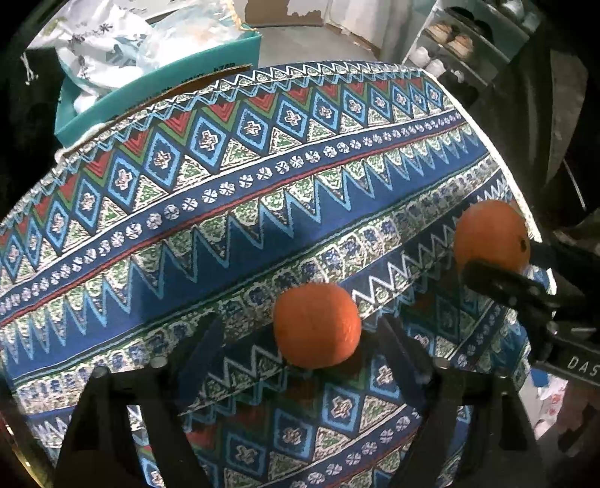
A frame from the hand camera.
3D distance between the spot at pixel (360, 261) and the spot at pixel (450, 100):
11.0 in
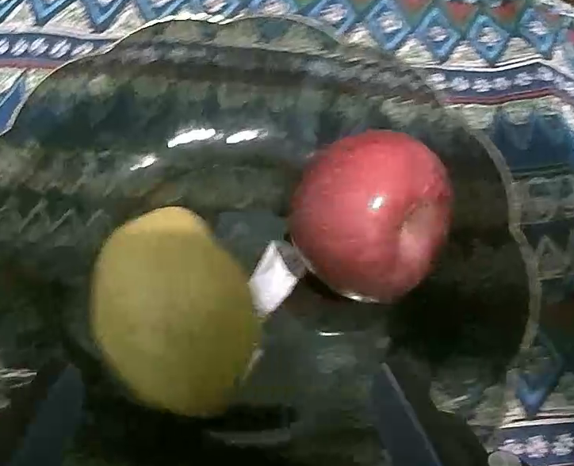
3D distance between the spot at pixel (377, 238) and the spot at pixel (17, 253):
6.7 in
